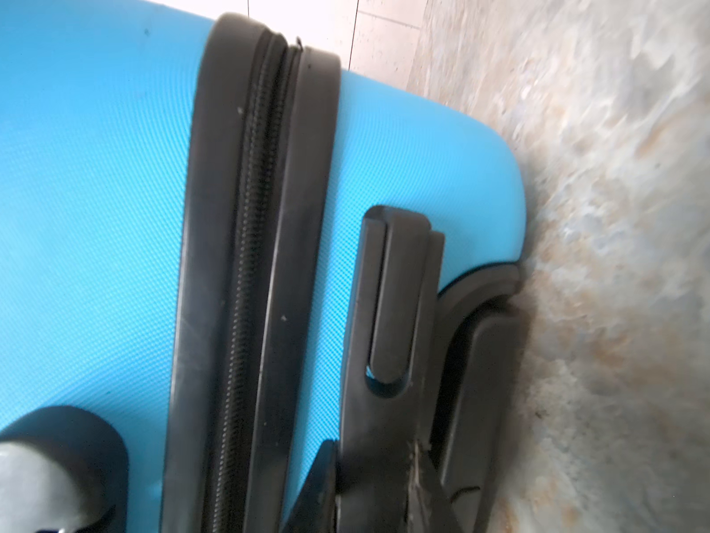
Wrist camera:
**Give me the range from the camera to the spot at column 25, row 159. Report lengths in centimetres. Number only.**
7.8

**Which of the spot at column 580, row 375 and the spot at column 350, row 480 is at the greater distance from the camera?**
spot at column 580, row 375

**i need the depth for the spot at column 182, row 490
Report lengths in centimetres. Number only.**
8.0

